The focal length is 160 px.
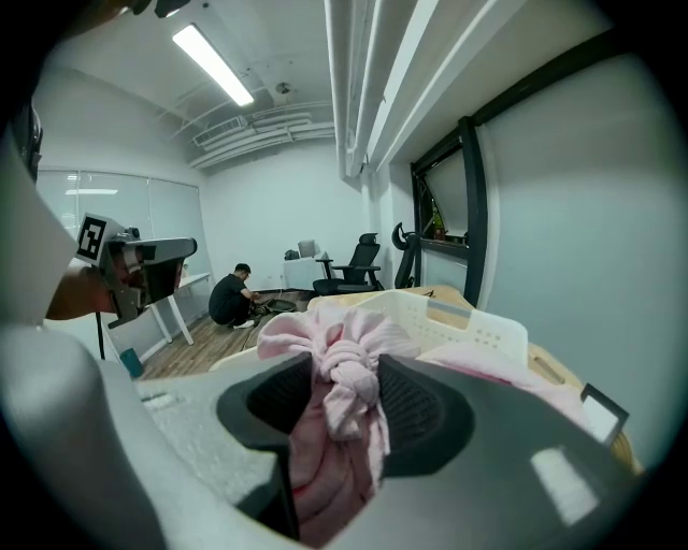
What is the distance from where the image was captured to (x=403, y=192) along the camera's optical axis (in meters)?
1.65

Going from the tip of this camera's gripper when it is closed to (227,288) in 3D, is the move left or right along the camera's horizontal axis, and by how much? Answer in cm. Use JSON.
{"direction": "left", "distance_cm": 151.7}

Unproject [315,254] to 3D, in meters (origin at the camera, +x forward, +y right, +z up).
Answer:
(2.753, -0.514, 0.395)

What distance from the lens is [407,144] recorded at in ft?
3.58

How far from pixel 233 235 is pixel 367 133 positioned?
289.2 centimetres

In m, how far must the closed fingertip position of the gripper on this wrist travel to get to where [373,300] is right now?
0.22

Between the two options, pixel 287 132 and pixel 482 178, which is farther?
pixel 287 132

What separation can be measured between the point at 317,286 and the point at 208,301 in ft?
7.96

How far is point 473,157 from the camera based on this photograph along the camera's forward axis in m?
0.69

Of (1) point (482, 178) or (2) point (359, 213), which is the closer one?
(1) point (482, 178)

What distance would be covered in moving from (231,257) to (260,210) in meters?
1.14

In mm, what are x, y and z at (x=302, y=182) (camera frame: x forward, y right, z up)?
(2557, -749, 1673)

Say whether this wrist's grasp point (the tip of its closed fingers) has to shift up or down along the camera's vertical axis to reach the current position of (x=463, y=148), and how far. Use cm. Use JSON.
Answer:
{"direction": "up", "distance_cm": 88.5}

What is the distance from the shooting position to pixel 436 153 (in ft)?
3.46

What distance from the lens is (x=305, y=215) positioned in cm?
273.3

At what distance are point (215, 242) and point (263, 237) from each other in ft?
3.63

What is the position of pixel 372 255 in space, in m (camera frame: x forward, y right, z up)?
(1.937, 0.334, 0.265)

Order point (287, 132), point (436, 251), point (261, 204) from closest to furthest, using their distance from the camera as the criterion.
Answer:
point (436, 251), point (287, 132), point (261, 204)

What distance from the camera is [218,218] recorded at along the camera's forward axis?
2.62 m

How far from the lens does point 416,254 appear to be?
188.8cm

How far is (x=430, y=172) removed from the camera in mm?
1388

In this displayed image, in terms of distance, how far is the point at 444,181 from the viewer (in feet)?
4.11

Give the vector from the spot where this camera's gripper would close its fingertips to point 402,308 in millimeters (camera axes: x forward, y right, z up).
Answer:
(216, 127, -14)

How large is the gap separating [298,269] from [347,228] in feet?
3.75

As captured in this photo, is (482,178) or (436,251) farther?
(436,251)

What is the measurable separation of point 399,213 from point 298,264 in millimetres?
1599

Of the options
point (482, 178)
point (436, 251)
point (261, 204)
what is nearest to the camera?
point (482, 178)
